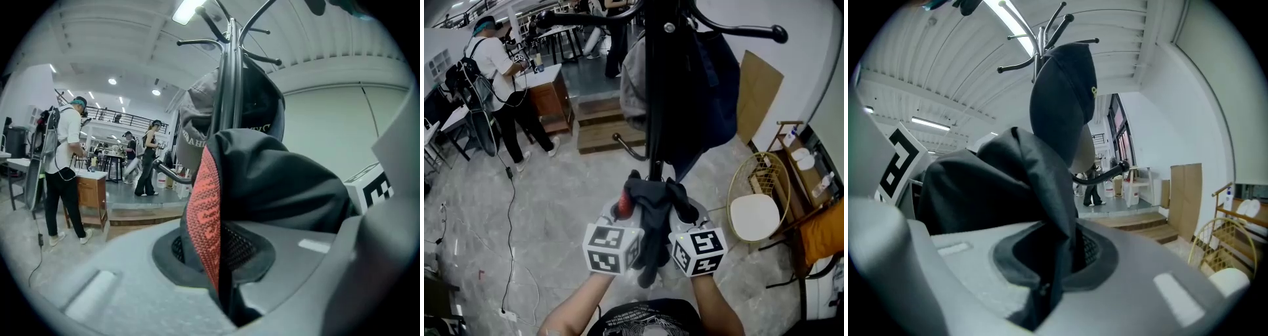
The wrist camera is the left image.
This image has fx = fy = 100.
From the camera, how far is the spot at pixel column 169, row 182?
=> The camera is 2.78 m from the spot at pixel column 169, row 182.
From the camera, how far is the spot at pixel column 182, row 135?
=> The camera is 0.21 m from the spot at pixel column 182, row 135.
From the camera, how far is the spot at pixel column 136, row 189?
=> The camera is 1.80 m from the spot at pixel column 136, row 189.
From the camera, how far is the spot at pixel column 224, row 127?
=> The camera is 0.15 m from the spot at pixel column 224, row 127.
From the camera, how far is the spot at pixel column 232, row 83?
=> The camera is 0.14 m from the spot at pixel column 232, row 83.
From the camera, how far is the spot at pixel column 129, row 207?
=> The camera is 1.36 m from the spot at pixel column 129, row 207.
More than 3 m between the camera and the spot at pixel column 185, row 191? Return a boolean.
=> false
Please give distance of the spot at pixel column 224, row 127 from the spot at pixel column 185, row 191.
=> Estimated: 2.22 m.
